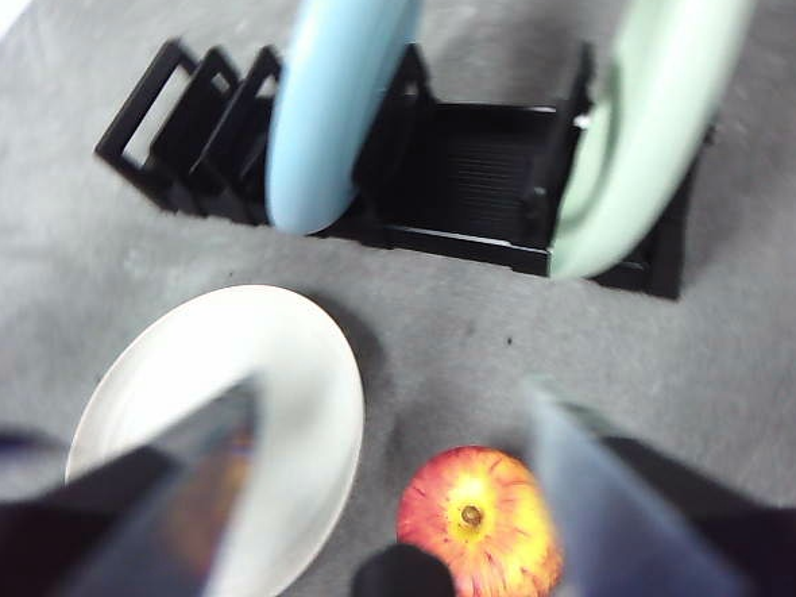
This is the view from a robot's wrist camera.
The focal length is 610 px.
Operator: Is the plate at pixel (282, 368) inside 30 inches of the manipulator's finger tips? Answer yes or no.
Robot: yes
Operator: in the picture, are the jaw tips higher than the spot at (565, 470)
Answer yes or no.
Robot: Yes.
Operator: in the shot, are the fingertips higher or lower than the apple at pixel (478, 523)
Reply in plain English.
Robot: In the shot, the fingertips appear higher than the apple at pixel (478, 523).
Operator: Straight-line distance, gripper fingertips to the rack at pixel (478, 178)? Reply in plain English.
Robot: Looks like 11.6 inches.
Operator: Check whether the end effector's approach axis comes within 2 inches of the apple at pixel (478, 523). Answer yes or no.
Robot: no
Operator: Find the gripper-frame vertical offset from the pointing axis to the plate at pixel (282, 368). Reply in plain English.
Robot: Go 5.0 inches down.
